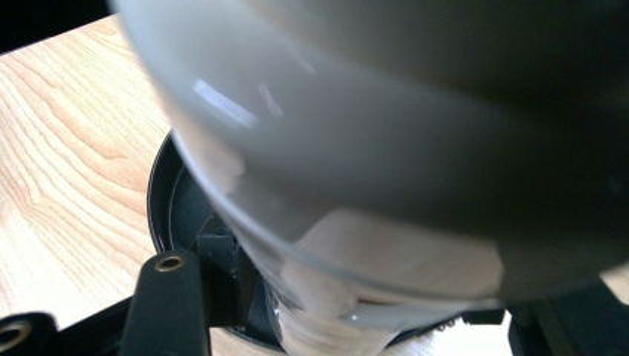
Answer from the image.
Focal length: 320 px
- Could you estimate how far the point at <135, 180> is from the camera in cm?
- 27.3 cm
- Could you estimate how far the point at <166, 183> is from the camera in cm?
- 25.6 cm
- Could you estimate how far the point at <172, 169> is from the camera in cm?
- 26.2 cm
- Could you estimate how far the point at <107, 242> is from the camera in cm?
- 24.1 cm
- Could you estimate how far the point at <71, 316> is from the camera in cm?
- 21.1 cm
